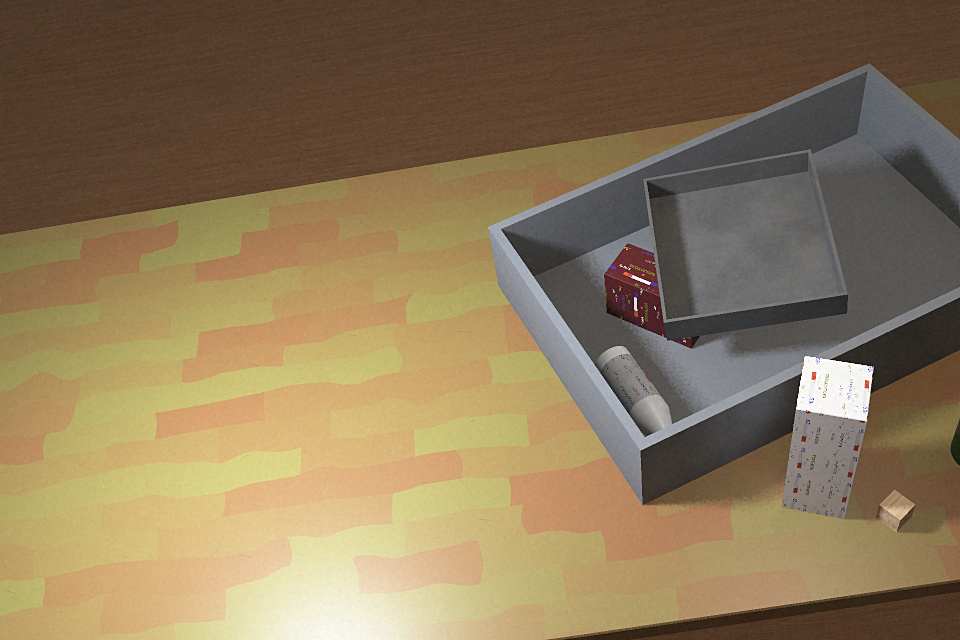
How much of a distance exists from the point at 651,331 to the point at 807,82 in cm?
168.0

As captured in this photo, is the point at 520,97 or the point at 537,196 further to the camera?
the point at 520,97

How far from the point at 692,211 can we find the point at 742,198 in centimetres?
6.6

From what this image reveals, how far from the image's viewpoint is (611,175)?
5.036 ft

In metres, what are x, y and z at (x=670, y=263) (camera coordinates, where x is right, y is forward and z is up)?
(0.244, 1.460, 0.072)

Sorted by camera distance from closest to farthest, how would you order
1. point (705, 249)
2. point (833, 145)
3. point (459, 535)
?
1. point (459, 535)
2. point (705, 249)
3. point (833, 145)

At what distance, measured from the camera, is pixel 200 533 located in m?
1.405

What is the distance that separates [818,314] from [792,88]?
1.719 m

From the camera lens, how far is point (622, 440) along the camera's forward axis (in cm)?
131.2

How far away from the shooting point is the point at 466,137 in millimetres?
2973

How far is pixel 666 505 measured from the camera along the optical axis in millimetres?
1346

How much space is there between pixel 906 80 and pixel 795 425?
1.993m

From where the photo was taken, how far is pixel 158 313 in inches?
64.88

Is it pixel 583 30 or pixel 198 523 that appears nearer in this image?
pixel 198 523

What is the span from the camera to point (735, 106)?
114.72 inches

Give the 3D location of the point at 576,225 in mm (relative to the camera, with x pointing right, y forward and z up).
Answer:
(132, 1559, 129)

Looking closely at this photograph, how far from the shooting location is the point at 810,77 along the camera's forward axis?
9.667 ft
